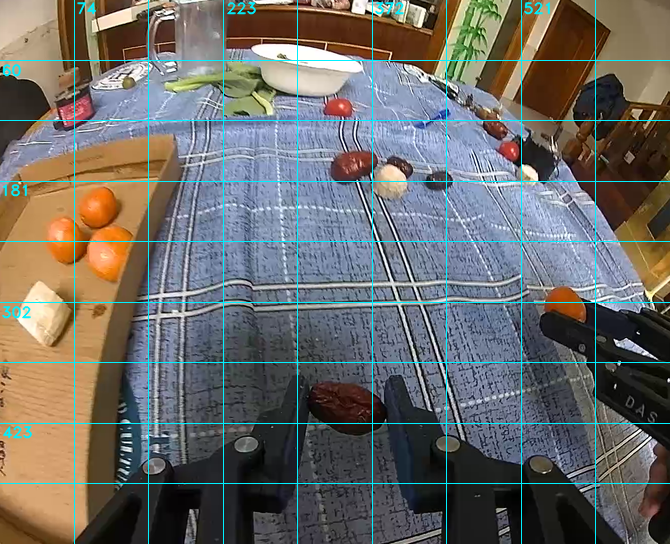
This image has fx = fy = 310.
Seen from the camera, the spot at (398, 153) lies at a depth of 12.5 inches.
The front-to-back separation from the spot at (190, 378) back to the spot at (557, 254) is 4.7 inches.
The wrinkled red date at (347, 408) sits 4.0 inches from the camera.
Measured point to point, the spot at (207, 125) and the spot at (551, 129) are 184.8 inches apart.
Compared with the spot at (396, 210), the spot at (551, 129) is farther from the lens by 117.7 inches.
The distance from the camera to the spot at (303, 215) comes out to 9.1 inches.
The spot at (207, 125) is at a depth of 11.0 inches.
